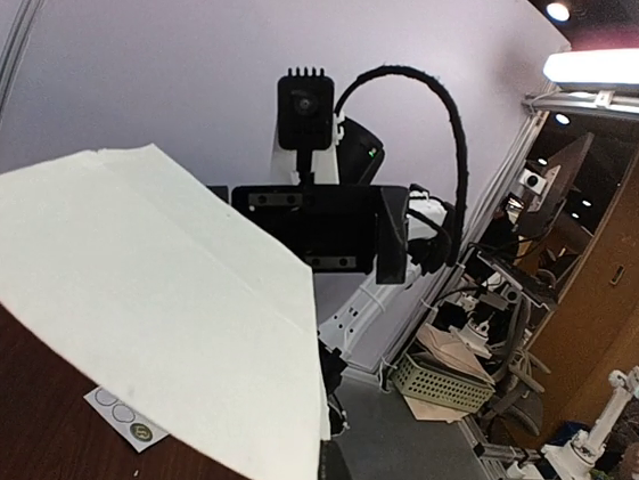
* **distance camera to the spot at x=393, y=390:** 83.8 centimeters.
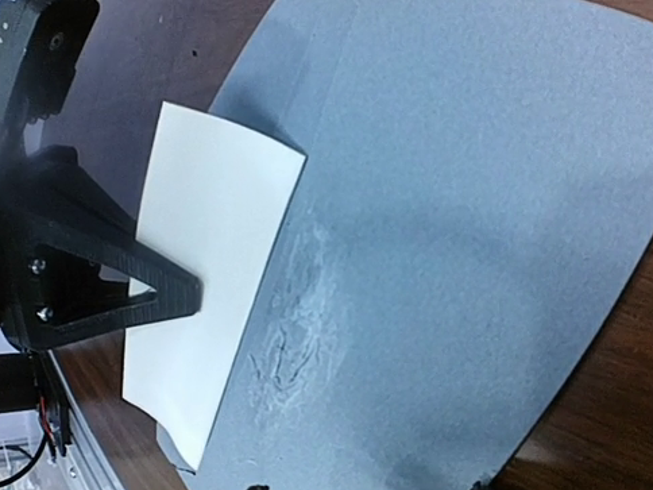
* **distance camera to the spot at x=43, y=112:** 14.5 centimeters.
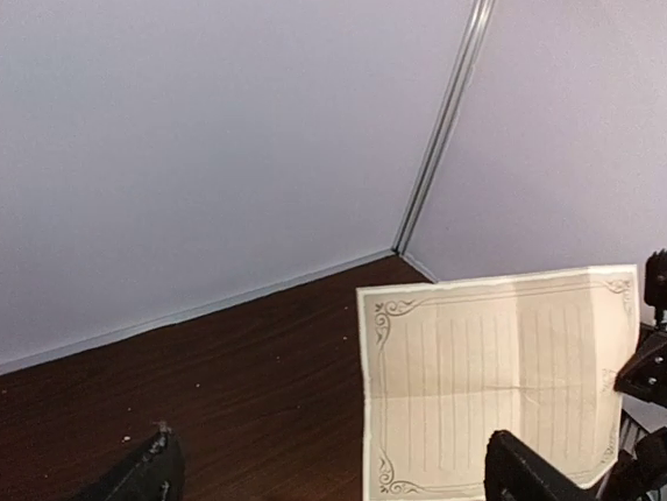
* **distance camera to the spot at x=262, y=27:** 48.7 centimeters.
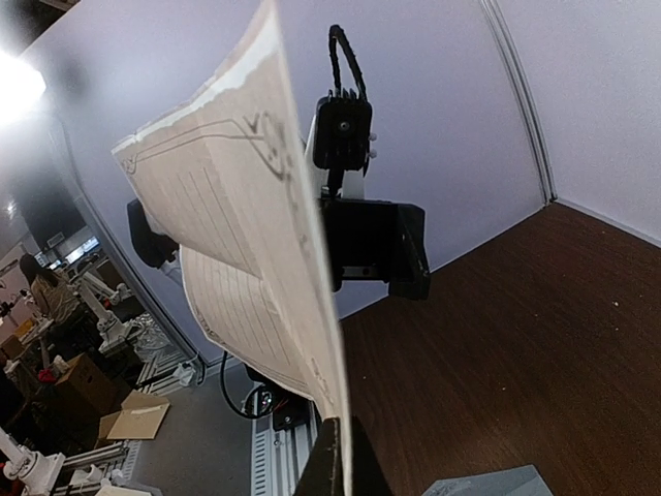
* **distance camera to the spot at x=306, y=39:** 61.4 centimeters.
